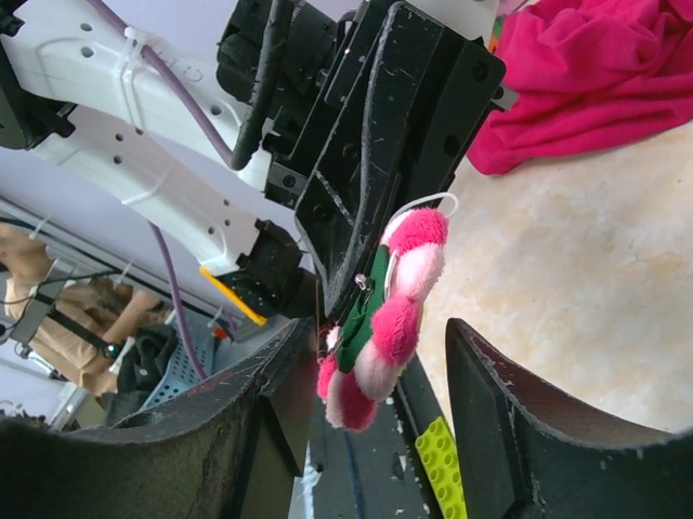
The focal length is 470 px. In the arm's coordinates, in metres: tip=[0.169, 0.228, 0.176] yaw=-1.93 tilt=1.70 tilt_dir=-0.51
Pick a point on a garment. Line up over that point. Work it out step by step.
Garment: at (622, 65)
Spot straight below the gripper: (378, 327)
Offset right in the picture: about 0.123 m
Offset up in the picture: about 0.225 m
Picture right, in the arm's axes = (cos(yaw), sin(yaw)) = (cos(-1.93), sin(-1.93)) = (-0.352, -0.936)
Picture up, in the arm's axes = (-sin(yaw), cos(yaw)) = (0.936, -0.352)
Move = offset right * picture right + offset up * picture up = 0.123 * (-0.352, -0.936) + 0.225 * (0.936, -0.352) = (0.167, -0.194) m
Target = tip + move = (0.169, 0.228) + (0.167, -0.194) = (0.336, 0.034) m
Length of the move = sqrt(0.167^2 + (-0.194)^2) = 0.256 m
Lined up already (within 0.02 m)? 0.256 >= 0.02, so no
